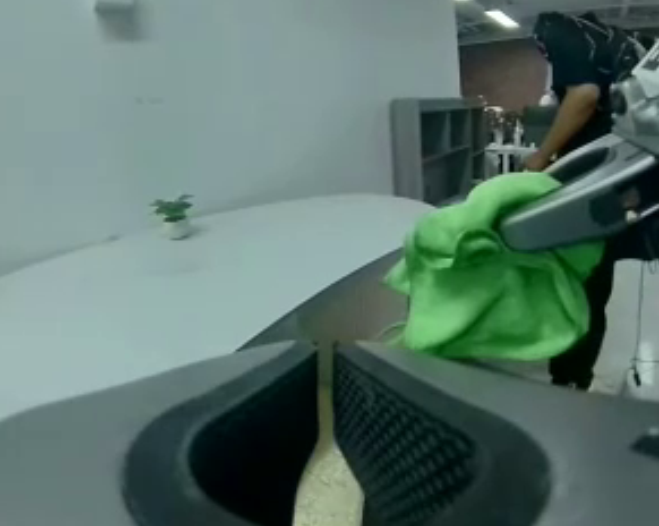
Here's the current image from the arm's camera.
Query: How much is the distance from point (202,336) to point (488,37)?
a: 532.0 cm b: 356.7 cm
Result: a: 532.0 cm
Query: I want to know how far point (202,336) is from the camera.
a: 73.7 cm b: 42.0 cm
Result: b: 42.0 cm
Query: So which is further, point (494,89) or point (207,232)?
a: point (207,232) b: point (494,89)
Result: b: point (494,89)
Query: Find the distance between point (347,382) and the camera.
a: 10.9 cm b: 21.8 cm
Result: a: 10.9 cm
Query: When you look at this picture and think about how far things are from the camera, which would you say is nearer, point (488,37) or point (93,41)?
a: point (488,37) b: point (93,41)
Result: b: point (93,41)
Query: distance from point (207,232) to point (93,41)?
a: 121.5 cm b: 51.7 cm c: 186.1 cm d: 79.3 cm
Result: b: 51.7 cm
